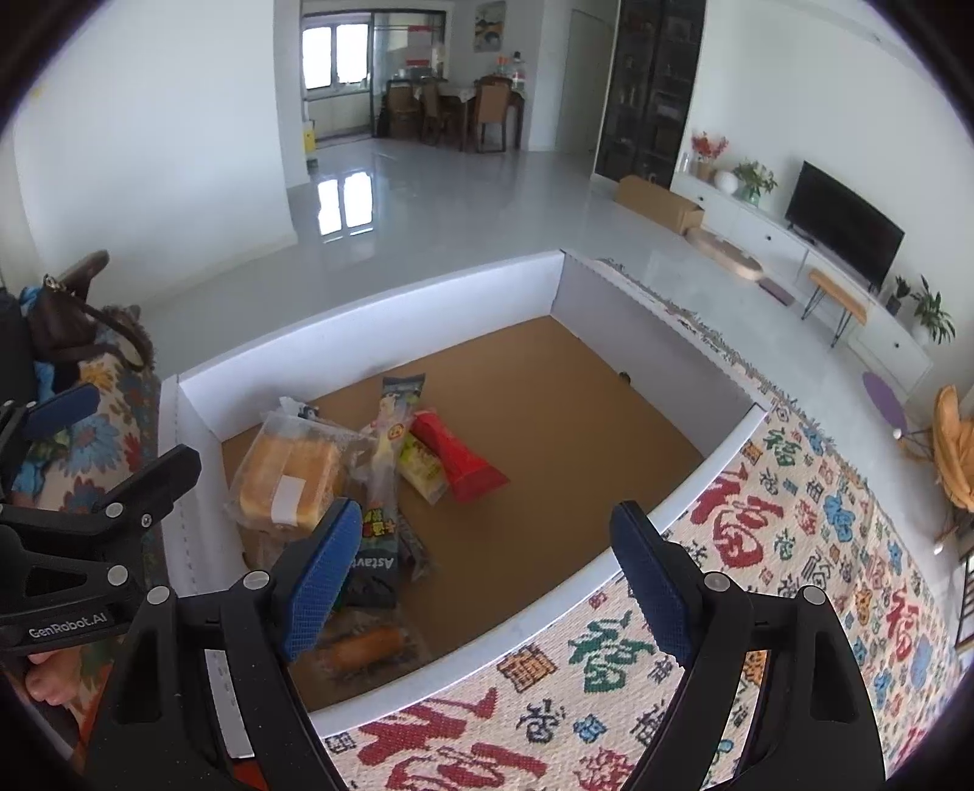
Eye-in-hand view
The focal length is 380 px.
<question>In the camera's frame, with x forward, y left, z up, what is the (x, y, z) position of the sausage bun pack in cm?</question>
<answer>[22.0, 8.3, -17.7]</answer>
